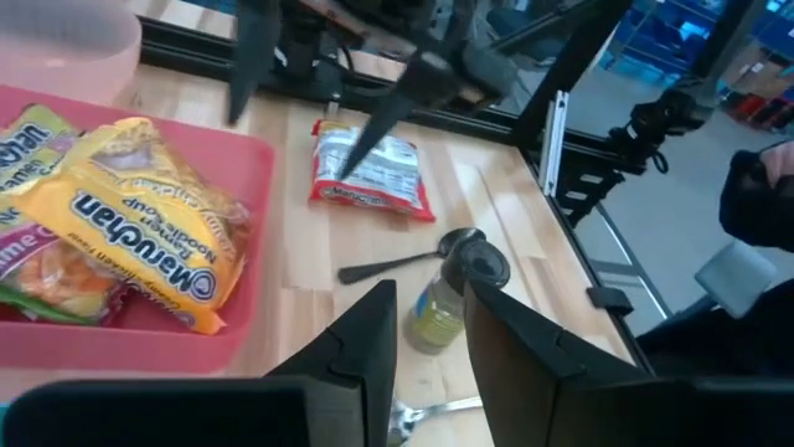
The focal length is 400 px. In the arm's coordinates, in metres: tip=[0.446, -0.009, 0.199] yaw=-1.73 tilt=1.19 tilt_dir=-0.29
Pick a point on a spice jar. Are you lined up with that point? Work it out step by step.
Spice jar: pixel (450, 298)
Going straight down, the gripper lands: below the picture
Gap right in the picture: about 0.069 m
Gap up in the picture: about 0.110 m
Picture right, in the arm's axes = (cos(yaw), sin(yaw)) = (cos(-1.73), sin(-1.73)) = (-0.159, -0.987)
Picture up, in the arm's axes = (-sin(yaw), cos(yaw)) = (0.987, -0.159)
Move = gap right * picture right + gap up * picture up = 0.069 * (-0.159, -0.987) + 0.110 * (0.987, -0.159) = (0.098, -0.086) m
New position = tip + move = (0.446, -0.009) + (0.098, -0.086) = (0.544, -0.095) m
Length of the move = sqrt(0.098^2 + (-0.086)^2) = 0.130 m
Lined up (within 0.02 m)? 0.130 >= 0.02, so no
